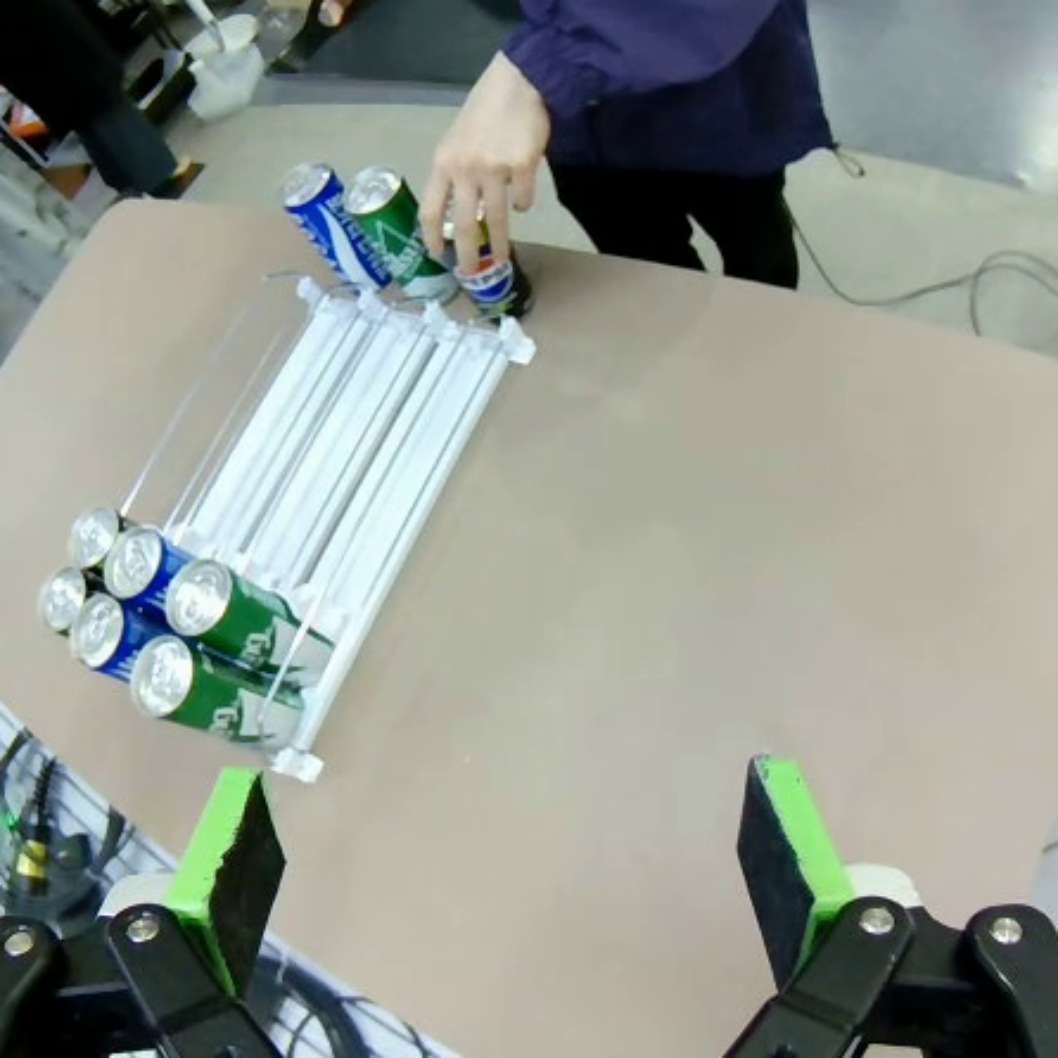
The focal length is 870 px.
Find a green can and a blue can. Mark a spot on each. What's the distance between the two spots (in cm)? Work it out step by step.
Green can: at (245, 620), depth ~ 52.5 cm
Blue can: at (107, 636), depth ~ 52.8 cm
Gap across the image ~ 10.3 cm
Depth gap = 52.8 - 52.5 = 0.3 cm
Distance = sqrt(gap across the image**2 + depth gap**2) = sqrt(10.3**2 + 0.3**2) = 10.3 cm
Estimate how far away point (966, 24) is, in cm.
182.1
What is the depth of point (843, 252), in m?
1.67
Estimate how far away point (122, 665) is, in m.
0.54
